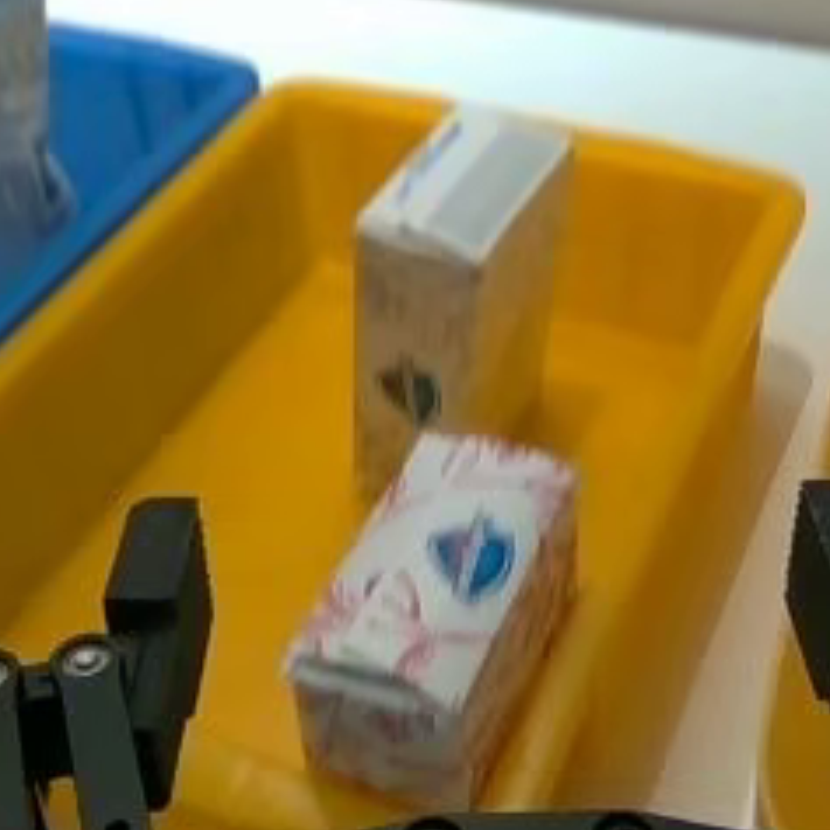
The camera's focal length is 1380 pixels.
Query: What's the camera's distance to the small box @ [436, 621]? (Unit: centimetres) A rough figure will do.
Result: ~24cm
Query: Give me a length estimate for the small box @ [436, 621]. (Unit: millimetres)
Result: ~69mm
